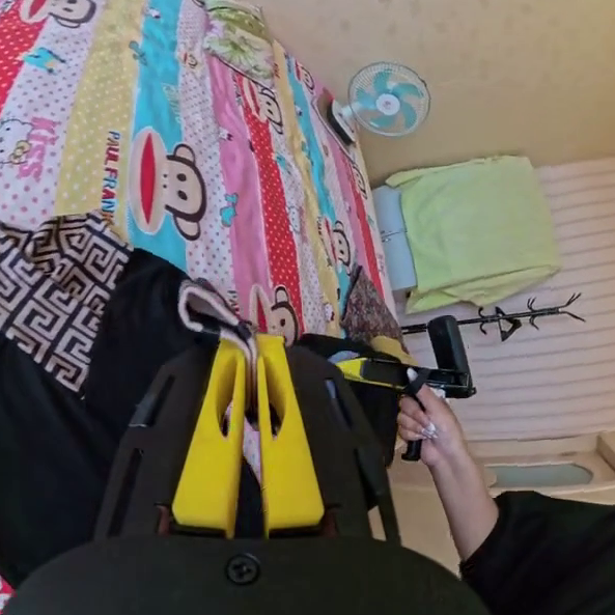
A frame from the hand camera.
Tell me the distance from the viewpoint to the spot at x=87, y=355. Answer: ~11 inches
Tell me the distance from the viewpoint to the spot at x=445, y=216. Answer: ~80 inches
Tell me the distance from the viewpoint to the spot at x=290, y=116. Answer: ~37 inches
